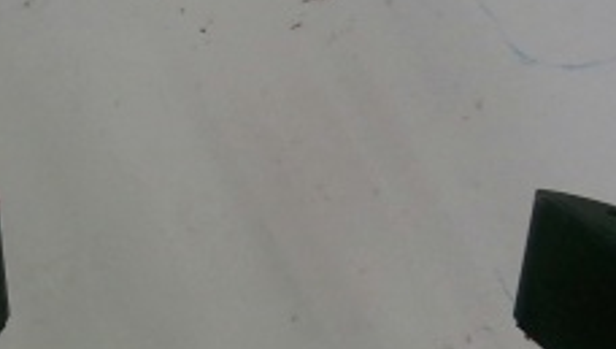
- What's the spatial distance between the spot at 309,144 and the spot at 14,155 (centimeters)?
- 13.4 cm
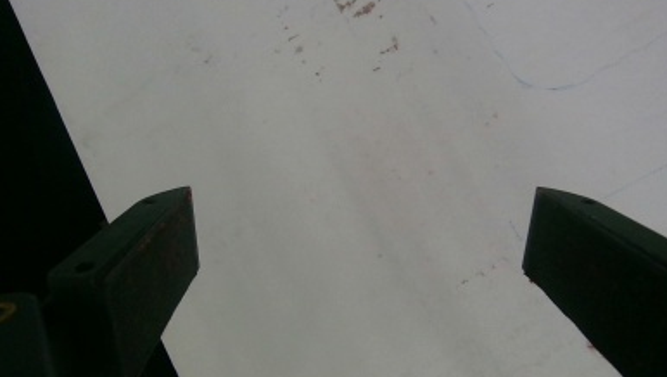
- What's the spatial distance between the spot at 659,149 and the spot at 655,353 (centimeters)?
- 24.0 cm
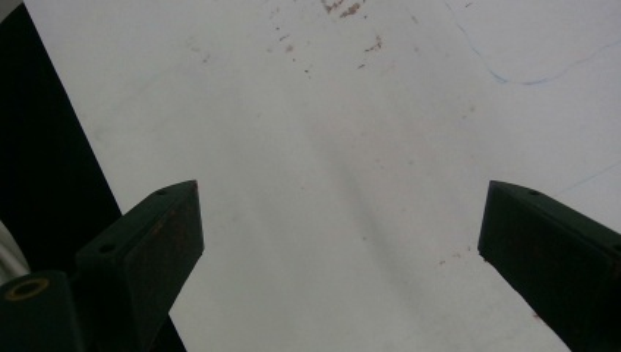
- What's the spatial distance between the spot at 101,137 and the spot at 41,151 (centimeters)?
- 11.4 cm
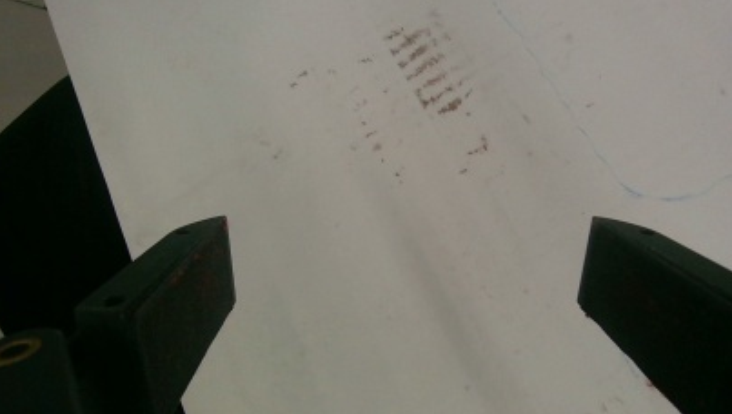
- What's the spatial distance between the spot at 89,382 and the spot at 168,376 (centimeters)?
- 1.1 cm
